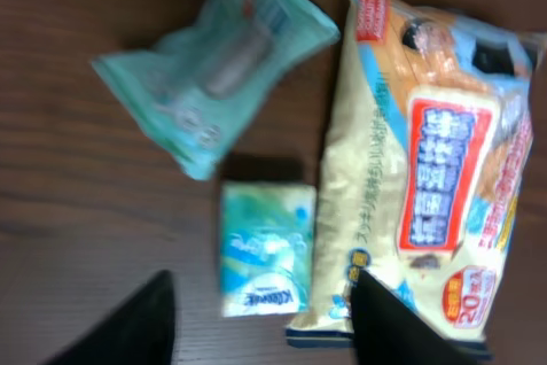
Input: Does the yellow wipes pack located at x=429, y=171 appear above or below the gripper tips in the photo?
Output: Above.
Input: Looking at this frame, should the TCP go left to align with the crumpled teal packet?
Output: Yes.
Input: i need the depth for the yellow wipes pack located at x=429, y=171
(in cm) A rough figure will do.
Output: About 21 centimeters.
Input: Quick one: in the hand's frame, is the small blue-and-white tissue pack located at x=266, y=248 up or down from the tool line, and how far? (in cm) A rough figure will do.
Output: Down by 6 centimeters.
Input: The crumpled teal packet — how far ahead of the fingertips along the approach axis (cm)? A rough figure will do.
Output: About 11 centimeters.
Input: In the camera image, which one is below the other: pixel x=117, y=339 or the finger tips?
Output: Pixel x=117, y=339.
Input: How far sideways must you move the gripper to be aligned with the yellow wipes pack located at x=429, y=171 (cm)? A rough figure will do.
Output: Right by 10 centimeters.
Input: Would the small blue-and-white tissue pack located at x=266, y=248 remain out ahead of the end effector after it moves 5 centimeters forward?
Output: Yes.
